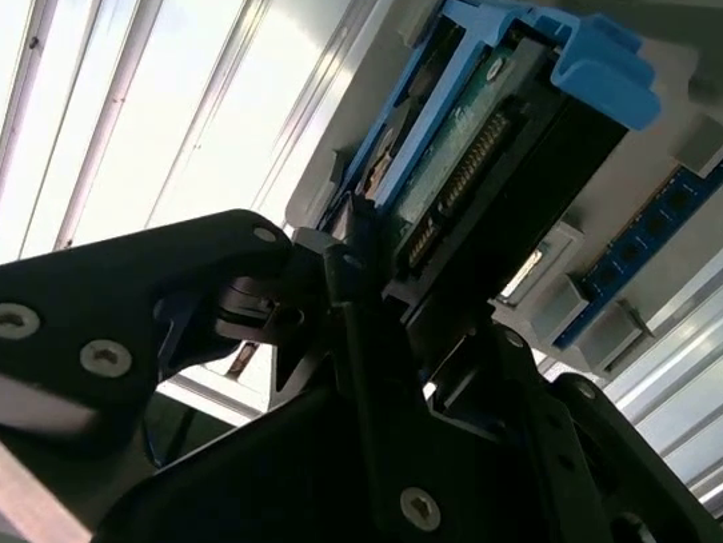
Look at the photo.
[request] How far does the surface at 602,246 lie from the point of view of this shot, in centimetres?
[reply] In camera coordinates, the surface at 602,246 has a depth of 27.4 centimetres.
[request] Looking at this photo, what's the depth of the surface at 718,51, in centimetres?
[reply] The surface at 718,51 appears at a camera distance of 11.5 centimetres.
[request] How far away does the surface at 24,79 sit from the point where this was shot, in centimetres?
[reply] The surface at 24,79 sits 25.3 centimetres from the camera.
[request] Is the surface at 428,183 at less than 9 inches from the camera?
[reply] Yes.
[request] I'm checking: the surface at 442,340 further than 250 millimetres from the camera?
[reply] No.
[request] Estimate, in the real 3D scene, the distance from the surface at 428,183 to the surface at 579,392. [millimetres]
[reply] The estimated distance from the surface at 579,392 to the surface at 428,183 is 59 millimetres.
